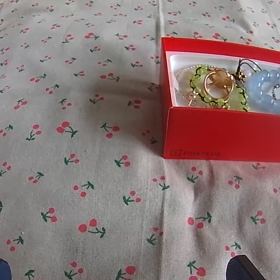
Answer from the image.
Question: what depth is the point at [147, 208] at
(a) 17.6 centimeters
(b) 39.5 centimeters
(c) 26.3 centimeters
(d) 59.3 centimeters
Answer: a

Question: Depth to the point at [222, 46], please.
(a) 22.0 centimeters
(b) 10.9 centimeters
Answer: a

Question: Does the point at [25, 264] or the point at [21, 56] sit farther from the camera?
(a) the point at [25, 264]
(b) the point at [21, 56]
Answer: b

